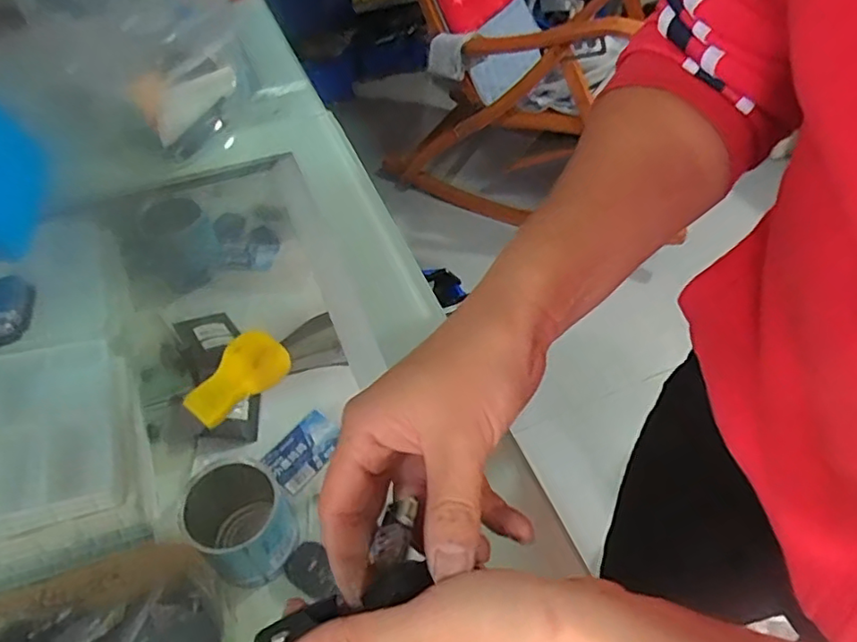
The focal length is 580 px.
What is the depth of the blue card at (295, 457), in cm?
58.9
